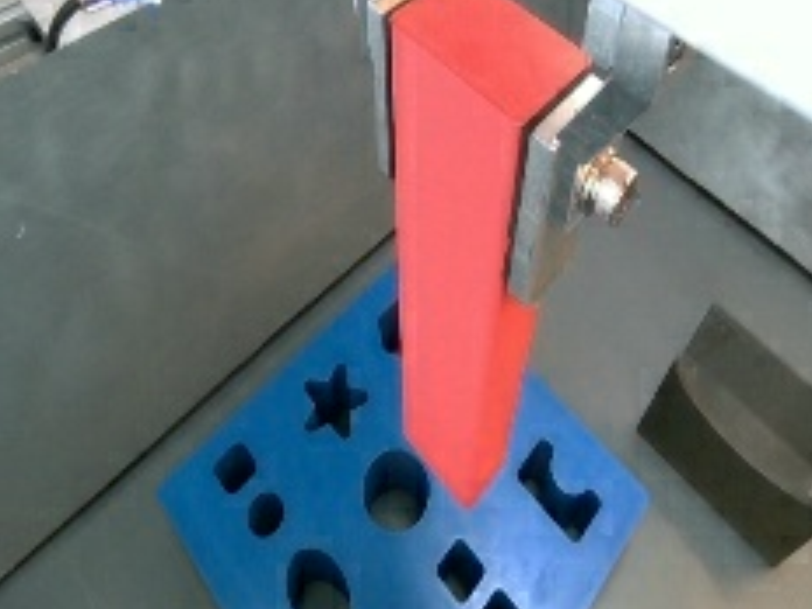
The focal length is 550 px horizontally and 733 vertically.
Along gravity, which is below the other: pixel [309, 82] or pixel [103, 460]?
pixel [103, 460]
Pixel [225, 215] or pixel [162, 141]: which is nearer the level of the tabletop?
pixel [225, 215]
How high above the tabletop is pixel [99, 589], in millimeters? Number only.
0
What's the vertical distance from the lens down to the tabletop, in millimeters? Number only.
381
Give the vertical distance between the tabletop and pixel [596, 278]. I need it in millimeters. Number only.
0
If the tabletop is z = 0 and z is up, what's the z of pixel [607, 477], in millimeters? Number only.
49
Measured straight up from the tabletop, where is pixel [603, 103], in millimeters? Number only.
315
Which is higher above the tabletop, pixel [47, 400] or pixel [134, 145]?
pixel [134, 145]
